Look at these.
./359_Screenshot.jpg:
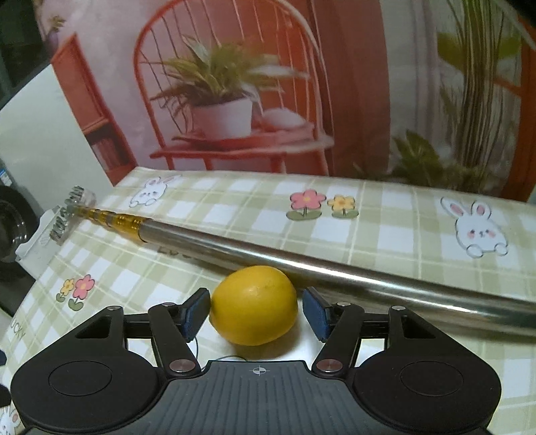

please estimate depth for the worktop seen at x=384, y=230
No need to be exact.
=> 22 centimeters.
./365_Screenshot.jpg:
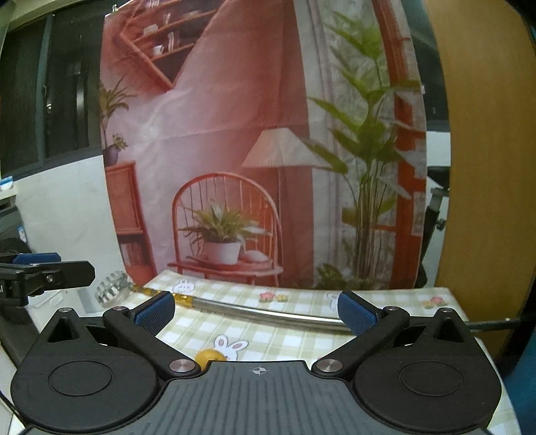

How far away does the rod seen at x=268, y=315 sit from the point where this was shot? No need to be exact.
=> 54 centimeters.
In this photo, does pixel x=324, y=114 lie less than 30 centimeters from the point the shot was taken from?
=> Nope.
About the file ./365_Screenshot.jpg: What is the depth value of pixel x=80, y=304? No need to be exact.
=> 113 centimeters.
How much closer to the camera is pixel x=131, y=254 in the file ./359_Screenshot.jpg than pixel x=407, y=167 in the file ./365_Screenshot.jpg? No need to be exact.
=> 38 centimeters.
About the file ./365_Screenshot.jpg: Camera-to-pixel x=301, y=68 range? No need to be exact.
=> 64 centimeters.
